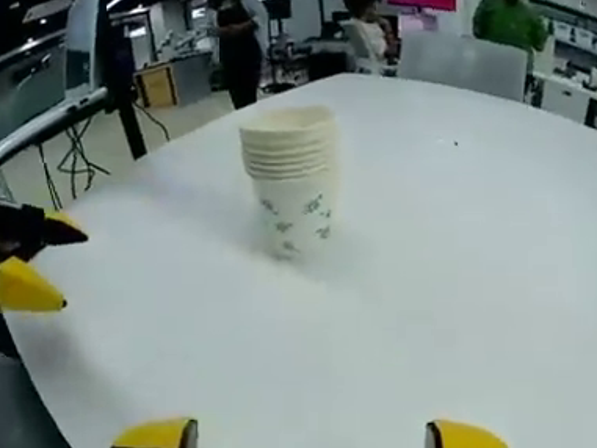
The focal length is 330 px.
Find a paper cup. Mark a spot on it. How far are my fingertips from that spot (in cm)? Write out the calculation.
Where the fingertips would meet: pixel (336, 395), depth ≈ 12.8 cm
Paper cup: pixel (295, 207), depth ≈ 25.2 cm
Ahead = object depth - fingertip depth = 25.2 - 12.8 = 12.4 cm
Right of the fingertips ≈ -2.2 cm
Down from the fingertips ≈ -9.7 cm
Total distance = √(ahead² + right² + down²) = √(12.4² + (-2.2)² + (-9.7)²) = 15.9 cm
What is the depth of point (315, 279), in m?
0.268
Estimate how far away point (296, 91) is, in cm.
84.5
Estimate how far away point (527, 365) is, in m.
0.185
